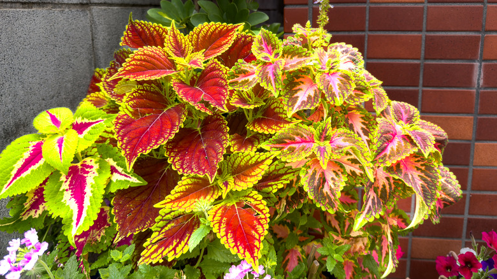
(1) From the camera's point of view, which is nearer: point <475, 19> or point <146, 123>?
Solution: point <146, 123>
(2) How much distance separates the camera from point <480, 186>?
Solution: roughly 1.98 metres
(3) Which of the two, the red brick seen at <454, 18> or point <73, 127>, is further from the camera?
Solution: the red brick seen at <454, 18>
